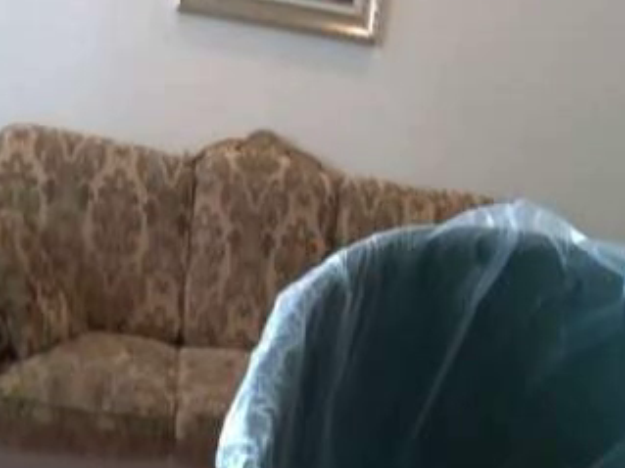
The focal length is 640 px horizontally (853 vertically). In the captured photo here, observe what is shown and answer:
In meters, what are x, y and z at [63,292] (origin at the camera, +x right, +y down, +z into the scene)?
(-0.859, 0.147, 2.086)

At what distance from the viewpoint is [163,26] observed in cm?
249.5

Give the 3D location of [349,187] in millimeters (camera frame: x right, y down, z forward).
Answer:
(122, -130, 2435)

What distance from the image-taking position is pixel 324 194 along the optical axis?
2.401 meters

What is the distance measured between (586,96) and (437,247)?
2771mm

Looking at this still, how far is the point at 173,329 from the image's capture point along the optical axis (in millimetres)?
2200

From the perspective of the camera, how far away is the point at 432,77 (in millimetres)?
2722

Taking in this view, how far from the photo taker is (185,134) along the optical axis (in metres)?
2.531

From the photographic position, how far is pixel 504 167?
2.797 metres

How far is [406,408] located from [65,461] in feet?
3.190

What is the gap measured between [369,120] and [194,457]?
1658 mm

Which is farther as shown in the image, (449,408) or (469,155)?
(469,155)

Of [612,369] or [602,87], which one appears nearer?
[612,369]

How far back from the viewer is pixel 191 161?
2325 mm

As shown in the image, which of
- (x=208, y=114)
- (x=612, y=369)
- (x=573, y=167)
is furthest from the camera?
(x=573, y=167)

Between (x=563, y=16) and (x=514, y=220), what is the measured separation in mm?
2729

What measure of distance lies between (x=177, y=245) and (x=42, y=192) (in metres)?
0.497

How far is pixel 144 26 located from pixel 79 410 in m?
1.319

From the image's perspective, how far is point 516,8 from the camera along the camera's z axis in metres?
2.771

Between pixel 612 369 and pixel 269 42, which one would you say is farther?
pixel 269 42

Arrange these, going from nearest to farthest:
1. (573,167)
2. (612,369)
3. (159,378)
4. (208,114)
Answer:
(612,369) < (159,378) < (208,114) < (573,167)

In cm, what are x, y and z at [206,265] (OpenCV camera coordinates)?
(-38.7, 8.2, 225.9)

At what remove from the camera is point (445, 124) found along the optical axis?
2741mm
